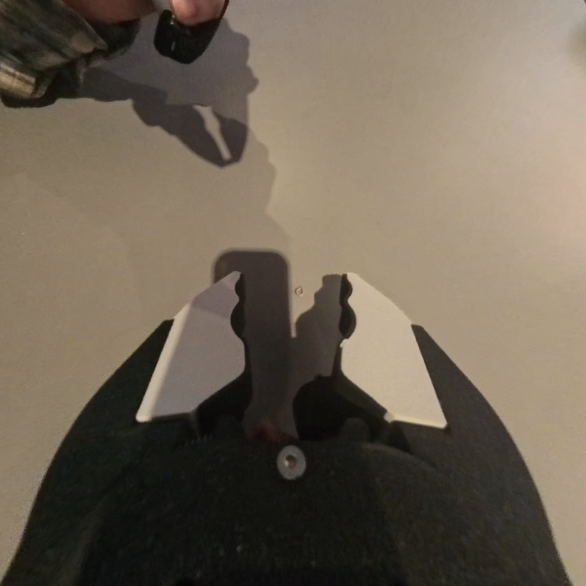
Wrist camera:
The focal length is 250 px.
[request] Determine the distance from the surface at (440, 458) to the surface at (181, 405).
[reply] approx. 0.062 m
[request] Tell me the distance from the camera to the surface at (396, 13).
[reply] approx. 0.211 m
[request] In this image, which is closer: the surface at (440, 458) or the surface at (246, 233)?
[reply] the surface at (440, 458)
